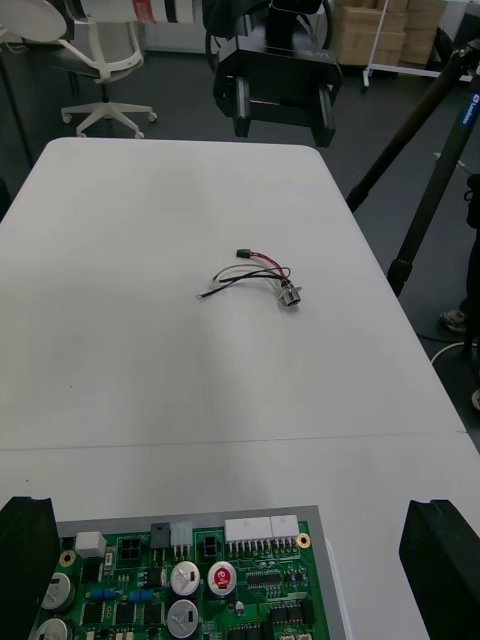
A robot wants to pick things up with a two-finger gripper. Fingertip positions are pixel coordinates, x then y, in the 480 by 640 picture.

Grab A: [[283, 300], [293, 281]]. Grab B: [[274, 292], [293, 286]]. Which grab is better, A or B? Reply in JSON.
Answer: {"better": "B", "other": "slips"}

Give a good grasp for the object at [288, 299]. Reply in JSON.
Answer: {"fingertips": [[274, 294], [303, 287]]}

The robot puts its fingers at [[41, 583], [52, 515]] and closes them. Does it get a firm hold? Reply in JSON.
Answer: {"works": false, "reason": "misses"}

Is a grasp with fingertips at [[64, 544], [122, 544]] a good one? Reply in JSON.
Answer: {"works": true}

